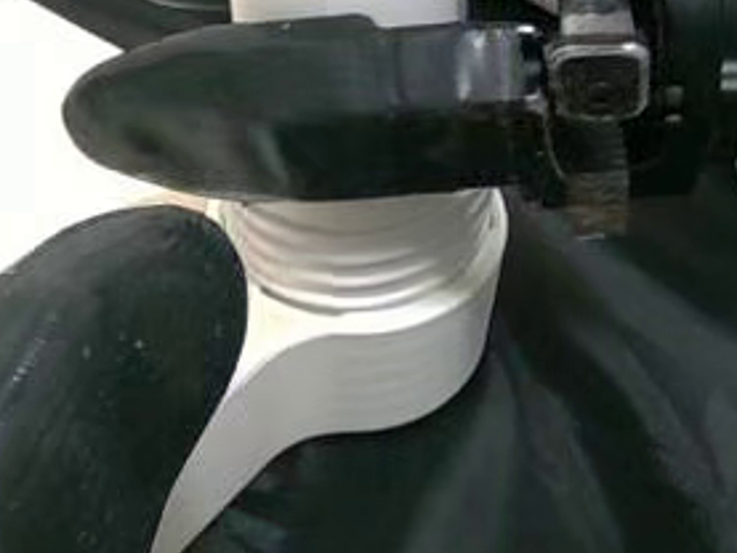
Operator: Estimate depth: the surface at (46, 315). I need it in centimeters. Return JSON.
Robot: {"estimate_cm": 7.4}
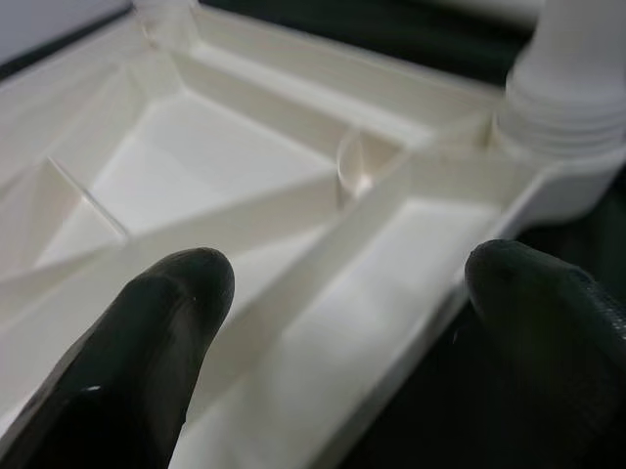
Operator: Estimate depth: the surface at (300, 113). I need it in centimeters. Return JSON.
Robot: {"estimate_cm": 22.6}
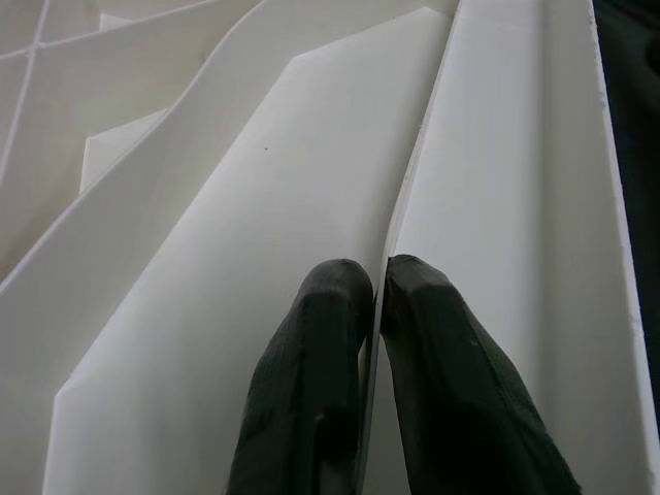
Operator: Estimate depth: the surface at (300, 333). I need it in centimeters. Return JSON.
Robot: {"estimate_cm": 6.4}
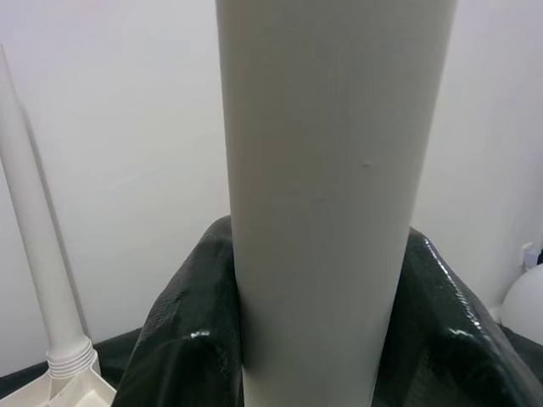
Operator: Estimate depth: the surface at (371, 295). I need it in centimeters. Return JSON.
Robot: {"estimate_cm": 6.0}
